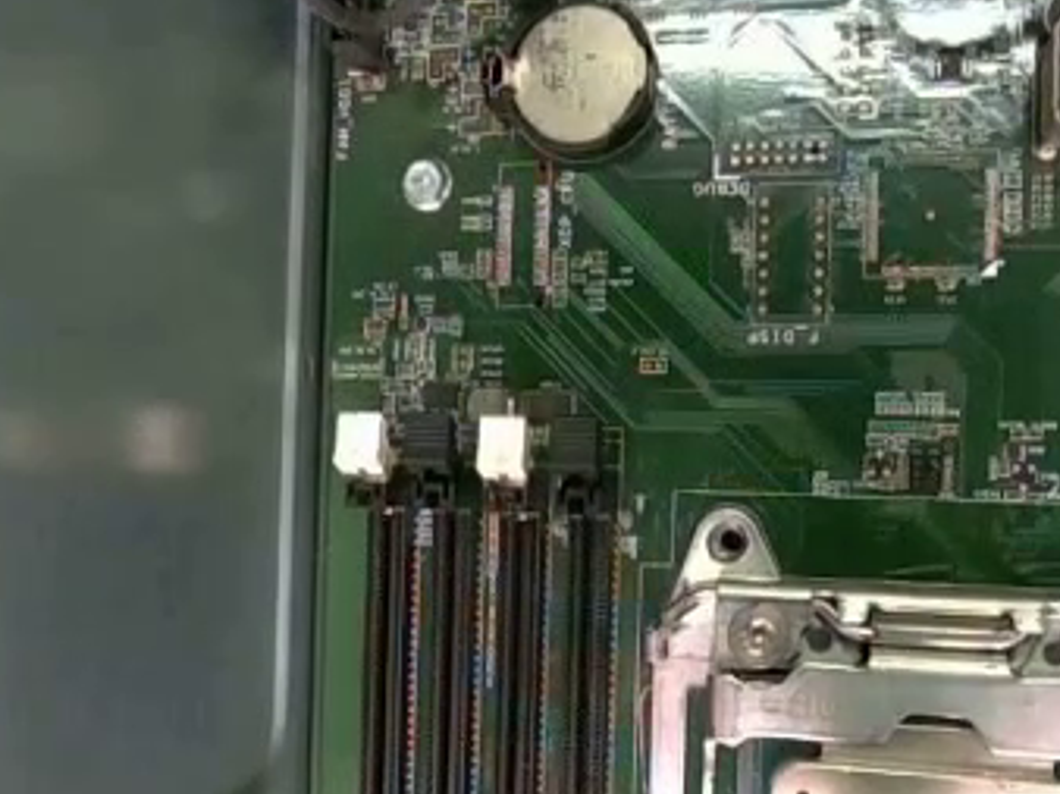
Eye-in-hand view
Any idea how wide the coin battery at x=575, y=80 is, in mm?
21 mm

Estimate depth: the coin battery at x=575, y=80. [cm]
17.2 cm

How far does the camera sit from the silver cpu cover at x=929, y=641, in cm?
15.7 cm

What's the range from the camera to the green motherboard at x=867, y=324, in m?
0.165 m

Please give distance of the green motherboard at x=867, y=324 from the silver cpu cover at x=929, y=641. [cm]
4.2 cm

